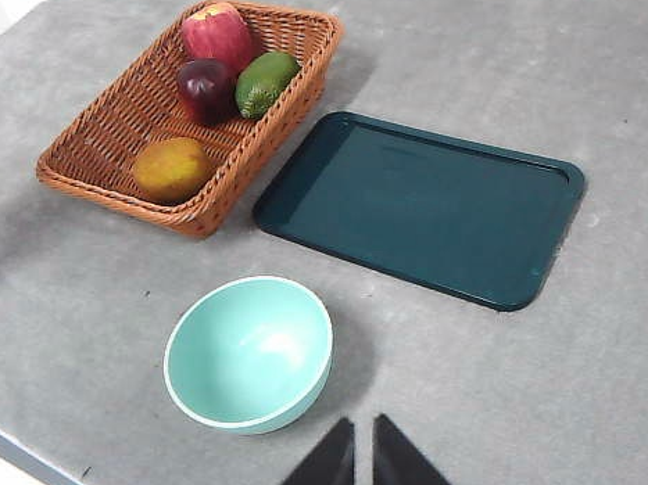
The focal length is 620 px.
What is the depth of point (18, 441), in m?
0.48
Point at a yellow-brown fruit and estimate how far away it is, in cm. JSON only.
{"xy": [171, 168], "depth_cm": 55.9}
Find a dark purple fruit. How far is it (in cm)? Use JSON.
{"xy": [207, 89], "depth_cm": 60.7}
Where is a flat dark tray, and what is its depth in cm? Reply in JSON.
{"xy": [419, 207], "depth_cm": 55.6}
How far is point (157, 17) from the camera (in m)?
0.81
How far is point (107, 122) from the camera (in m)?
0.62
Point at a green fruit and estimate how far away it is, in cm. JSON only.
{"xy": [268, 82], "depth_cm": 60.0}
